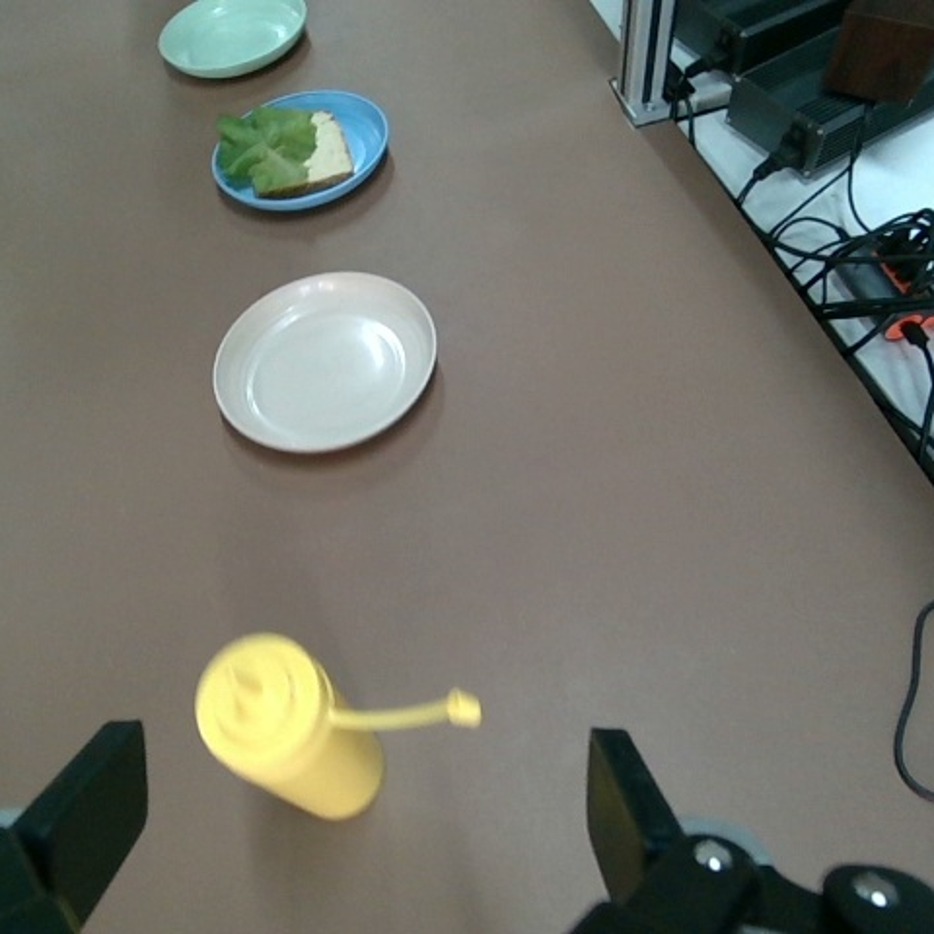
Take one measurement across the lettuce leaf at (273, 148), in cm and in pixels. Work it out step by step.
Real size ≈ 10.3 cm
Endpoints: (220, 148), (314, 148)
Size in the image = 314 - 220 = 94 px
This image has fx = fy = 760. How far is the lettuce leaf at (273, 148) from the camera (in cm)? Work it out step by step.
Depth = focal length · real size / size in the image = 760 · 10.3 / 94 = 83.3 cm
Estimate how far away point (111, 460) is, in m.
0.655
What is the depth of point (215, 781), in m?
0.497
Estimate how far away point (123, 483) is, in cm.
64.0
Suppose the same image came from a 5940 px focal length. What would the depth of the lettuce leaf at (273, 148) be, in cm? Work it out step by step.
Depth = focal length · real size / size in the image = 5940 · 10.3 / 94 = 650.9 cm
